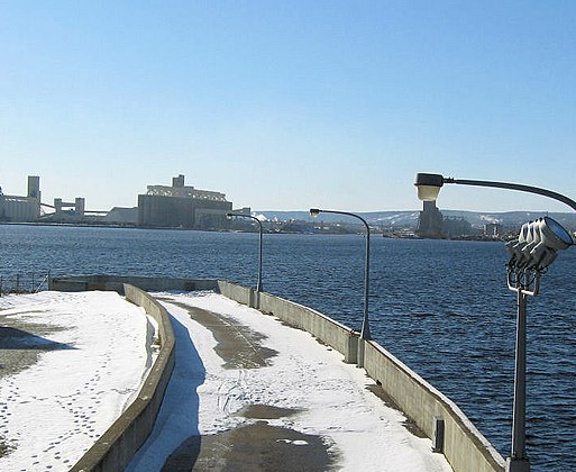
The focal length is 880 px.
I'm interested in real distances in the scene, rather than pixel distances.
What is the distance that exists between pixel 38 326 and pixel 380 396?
20912mm

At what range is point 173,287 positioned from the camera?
60.8 meters

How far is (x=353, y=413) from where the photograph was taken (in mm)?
21268

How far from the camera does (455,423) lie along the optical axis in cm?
1645

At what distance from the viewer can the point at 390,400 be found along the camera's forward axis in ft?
74.6

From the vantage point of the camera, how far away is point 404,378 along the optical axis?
21.8 metres

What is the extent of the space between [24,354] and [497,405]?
16.3 m

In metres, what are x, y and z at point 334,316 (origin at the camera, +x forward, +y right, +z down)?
(61.37, 3.20, 5.59)

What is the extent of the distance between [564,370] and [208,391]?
19530mm

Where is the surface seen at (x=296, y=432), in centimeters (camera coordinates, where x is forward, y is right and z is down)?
(1957, 20, 434)

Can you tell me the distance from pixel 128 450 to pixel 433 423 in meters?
6.03

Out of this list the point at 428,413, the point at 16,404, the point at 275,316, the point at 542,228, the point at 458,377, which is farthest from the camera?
the point at 275,316

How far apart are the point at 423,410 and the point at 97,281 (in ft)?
148

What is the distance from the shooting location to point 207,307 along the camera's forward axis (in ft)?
158

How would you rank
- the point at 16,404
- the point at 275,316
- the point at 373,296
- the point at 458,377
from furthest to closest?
the point at 373,296
the point at 275,316
the point at 458,377
the point at 16,404

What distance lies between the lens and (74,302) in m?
51.2

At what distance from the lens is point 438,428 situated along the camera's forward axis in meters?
17.4

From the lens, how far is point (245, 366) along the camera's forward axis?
2784 centimetres

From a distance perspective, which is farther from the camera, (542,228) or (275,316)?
(275,316)

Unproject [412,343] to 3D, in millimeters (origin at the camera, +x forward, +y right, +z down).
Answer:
(45815, 6497, 5597)

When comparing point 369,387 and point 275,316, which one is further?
point 275,316

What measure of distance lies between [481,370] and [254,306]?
573 inches

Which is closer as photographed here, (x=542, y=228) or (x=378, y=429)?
(x=542, y=228)
